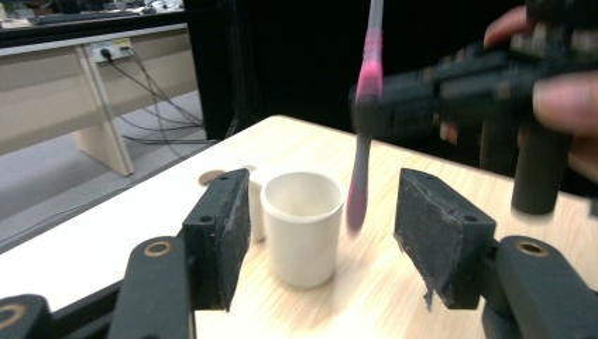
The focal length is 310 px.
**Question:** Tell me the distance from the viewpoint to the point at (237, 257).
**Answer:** It's roughly 8.4 cm from the lens.

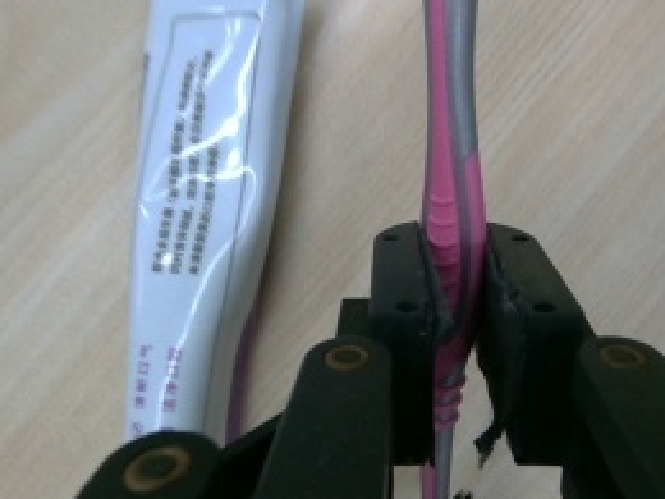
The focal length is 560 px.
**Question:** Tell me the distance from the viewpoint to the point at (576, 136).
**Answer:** It's roughly 14.5 cm from the lens.

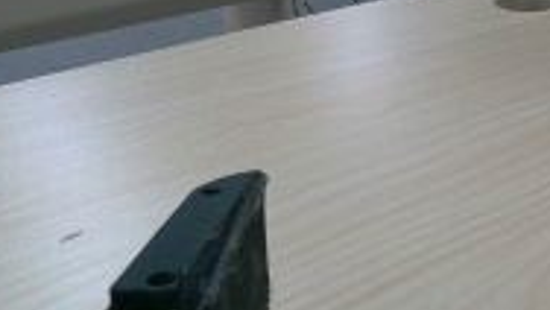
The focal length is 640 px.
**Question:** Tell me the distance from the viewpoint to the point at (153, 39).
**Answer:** It's roughly 196.8 cm from the lens.

